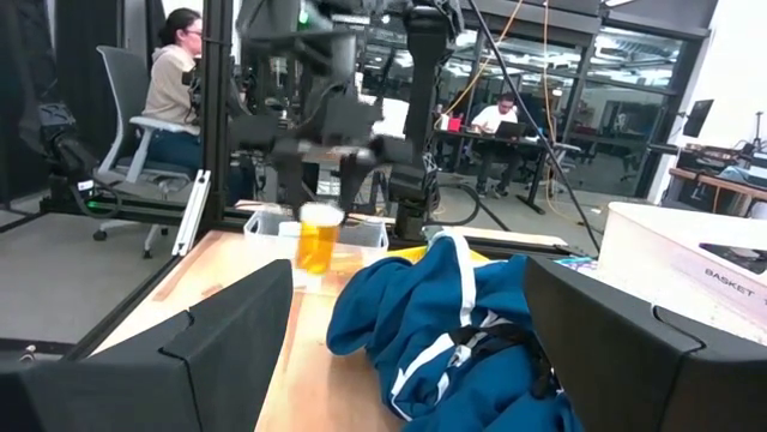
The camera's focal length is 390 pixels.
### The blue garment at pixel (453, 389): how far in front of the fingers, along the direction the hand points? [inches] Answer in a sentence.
Along the gripper's pointing direction, the blue garment at pixel (453, 389) lies ahead of the fingertips by 5.1 in.

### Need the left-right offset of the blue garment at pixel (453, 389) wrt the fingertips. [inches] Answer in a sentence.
Lining my fingers up with the blue garment at pixel (453, 389) takes a sideways move of 1.7 in right.

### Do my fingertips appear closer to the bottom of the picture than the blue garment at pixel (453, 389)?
No.

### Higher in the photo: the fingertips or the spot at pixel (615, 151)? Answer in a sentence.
In the photo, the spot at pixel (615, 151) appears higher than the fingertips.

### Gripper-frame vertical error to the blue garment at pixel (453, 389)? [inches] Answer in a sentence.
In the gripper's frame, the blue garment at pixel (453, 389) sits relative to its pointing line, up or down, at 6.6 in down.

